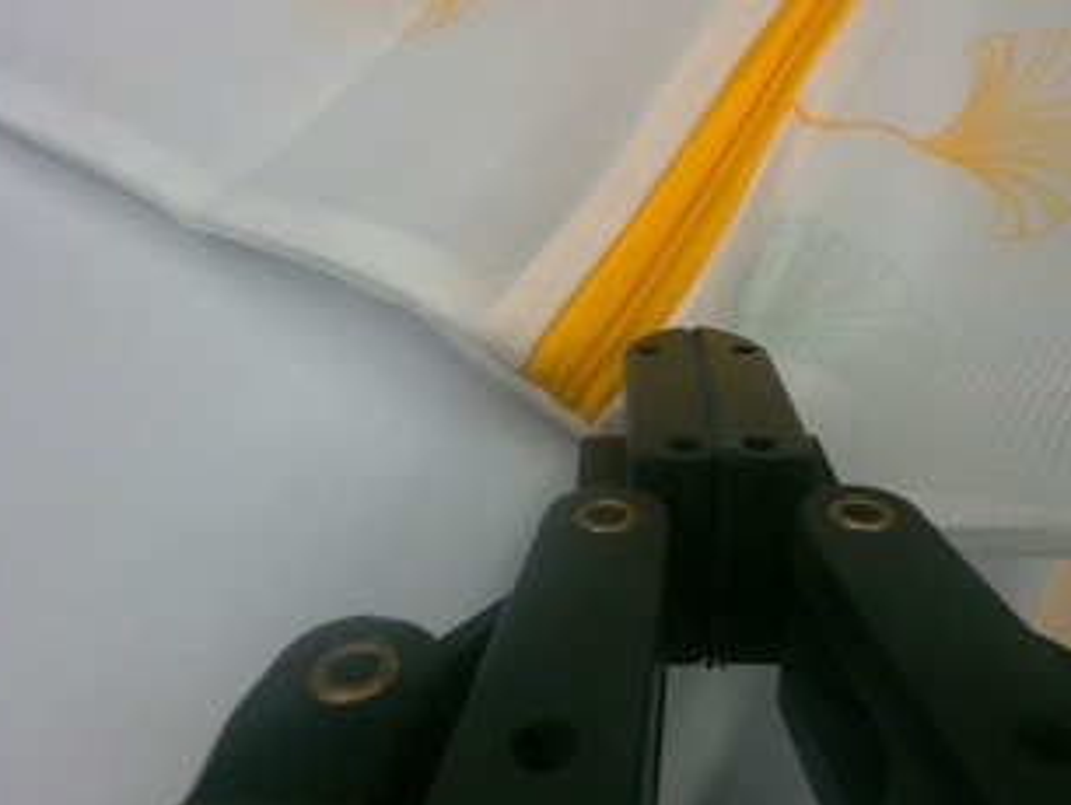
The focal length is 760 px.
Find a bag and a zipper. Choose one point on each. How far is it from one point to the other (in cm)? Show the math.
Bag: at (981, 316), depth: about 12.2 cm
Zipper: at (687, 194), depth: about 12.7 cm
Gap across the image: about 5.1 cm
Depth gap = 12.7 - 12.2 = 0.5 cm
Distance = sqrt(gap across the image^2 + depth gap^2) = sqrt(5.1^2 + 0.5^2) = 5.1 cm
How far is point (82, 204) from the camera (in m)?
0.140
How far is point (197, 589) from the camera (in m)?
0.105
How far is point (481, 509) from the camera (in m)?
0.110
